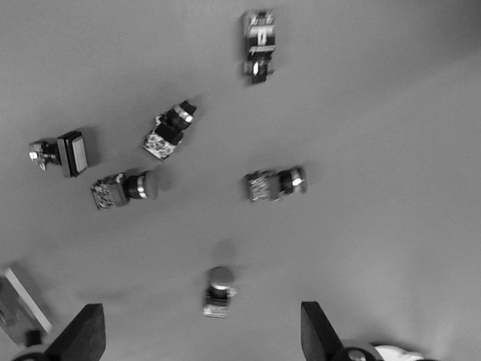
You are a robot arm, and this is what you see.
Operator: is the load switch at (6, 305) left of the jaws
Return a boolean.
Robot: True
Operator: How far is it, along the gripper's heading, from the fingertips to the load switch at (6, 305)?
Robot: 285 millimetres
